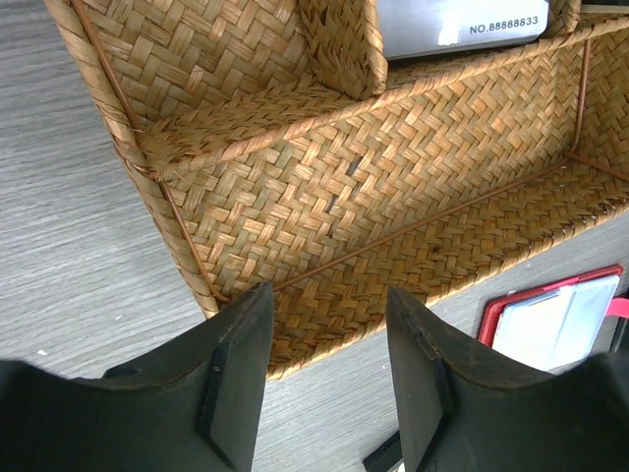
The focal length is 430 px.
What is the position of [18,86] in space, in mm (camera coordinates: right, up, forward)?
(-106, 54, 156)

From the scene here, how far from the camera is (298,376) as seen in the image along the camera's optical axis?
27.9 cm

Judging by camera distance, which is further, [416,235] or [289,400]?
[289,400]

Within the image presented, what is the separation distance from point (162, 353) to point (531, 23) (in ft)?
0.569

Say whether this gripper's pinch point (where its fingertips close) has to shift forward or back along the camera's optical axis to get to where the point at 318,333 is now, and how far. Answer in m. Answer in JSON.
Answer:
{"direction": "forward", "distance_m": 0.053}

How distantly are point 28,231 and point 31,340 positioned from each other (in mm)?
56

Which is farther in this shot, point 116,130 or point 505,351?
point 505,351

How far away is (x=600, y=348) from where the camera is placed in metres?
0.435

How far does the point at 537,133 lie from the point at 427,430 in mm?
232

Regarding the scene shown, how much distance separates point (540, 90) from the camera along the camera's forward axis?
241mm

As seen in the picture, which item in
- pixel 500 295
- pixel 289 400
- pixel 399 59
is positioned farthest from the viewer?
pixel 500 295

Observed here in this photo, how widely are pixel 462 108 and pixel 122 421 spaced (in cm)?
22.4

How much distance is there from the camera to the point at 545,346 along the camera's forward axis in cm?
36.8

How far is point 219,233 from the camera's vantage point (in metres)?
0.208

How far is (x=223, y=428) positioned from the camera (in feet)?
0.272

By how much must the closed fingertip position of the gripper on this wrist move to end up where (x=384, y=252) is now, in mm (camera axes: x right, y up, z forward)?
(36, 10, 89)

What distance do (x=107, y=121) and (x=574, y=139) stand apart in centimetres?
26.9

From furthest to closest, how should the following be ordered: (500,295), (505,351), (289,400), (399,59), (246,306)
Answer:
1. (505,351)
2. (500,295)
3. (289,400)
4. (399,59)
5. (246,306)

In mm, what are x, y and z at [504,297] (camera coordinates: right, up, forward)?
(149, -48, 324)

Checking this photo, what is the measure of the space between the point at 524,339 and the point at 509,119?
0.653ft

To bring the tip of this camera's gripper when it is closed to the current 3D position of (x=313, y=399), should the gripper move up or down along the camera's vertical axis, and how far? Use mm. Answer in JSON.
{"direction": "down", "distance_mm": 95}

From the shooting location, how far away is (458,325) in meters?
0.321

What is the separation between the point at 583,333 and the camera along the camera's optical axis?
38.3 cm

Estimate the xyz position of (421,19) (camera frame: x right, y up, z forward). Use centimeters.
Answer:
(3.9, 7.9, 15.3)

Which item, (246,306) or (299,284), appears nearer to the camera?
(246,306)

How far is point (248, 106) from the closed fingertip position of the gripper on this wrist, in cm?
7.7

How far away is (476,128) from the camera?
0.776ft
